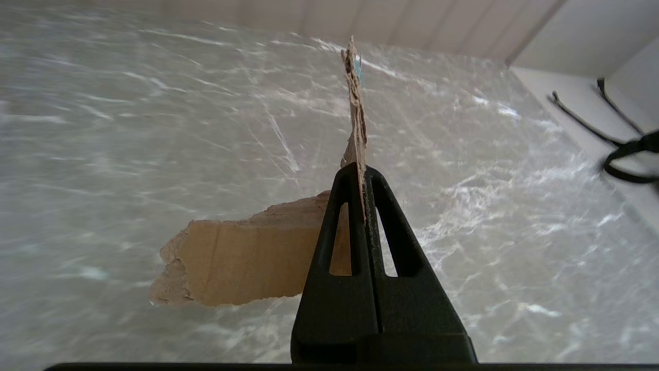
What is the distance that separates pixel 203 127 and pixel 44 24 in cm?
21.1

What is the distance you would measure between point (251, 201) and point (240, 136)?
0.088 metres

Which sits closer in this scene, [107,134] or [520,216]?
[107,134]

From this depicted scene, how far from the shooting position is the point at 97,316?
21.6 centimetres

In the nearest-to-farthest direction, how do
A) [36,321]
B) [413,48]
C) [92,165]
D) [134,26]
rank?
[36,321] < [92,165] < [134,26] < [413,48]

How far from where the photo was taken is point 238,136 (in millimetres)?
364

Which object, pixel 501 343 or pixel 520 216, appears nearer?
pixel 501 343

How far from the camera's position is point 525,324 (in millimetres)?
329

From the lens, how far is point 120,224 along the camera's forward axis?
25.9 cm

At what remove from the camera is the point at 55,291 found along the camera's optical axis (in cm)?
21.7

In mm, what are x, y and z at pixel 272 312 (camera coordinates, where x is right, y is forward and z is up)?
(-43, 255, -94)

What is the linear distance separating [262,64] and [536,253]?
42.7 centimetres

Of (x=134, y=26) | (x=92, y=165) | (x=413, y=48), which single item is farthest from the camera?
(x=413, y=48)

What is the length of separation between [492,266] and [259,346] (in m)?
0.263

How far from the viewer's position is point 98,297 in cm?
22.3

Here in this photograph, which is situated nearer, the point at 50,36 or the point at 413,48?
the point at 50,36

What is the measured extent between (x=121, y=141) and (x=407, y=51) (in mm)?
508

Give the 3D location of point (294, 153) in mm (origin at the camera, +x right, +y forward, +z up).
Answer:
(-38, 376, 38)

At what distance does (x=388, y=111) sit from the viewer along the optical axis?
0.499 metres

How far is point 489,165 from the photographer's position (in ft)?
1.645

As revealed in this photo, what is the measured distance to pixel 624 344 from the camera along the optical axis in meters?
0.357

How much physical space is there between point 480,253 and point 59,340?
37.1cm

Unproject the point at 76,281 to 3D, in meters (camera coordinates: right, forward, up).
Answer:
(-0.169, 0.225, -0.063)
